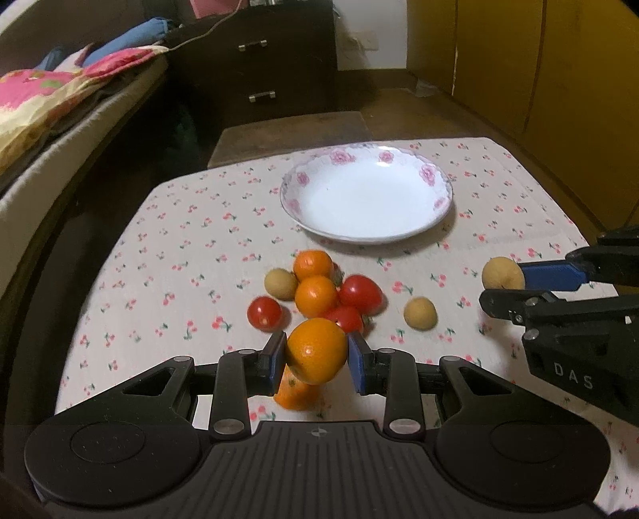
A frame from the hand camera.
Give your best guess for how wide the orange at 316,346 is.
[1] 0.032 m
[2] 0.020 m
[1]
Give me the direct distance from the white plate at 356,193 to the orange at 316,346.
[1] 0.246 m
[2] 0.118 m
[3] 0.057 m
[1]
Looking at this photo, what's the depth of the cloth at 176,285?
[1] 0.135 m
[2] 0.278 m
[2]
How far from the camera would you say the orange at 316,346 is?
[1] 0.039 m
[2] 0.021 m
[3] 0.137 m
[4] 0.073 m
[3]
